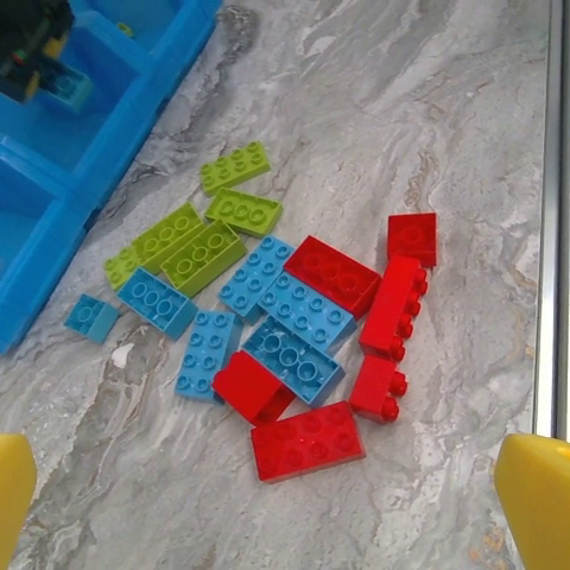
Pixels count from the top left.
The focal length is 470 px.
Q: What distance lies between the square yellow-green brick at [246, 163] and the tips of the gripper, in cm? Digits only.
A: 36
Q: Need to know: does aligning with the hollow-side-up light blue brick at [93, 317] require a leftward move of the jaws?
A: Yes.
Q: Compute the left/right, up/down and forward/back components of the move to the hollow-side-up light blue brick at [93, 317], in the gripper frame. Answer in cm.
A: left 14; down 12; forward 26
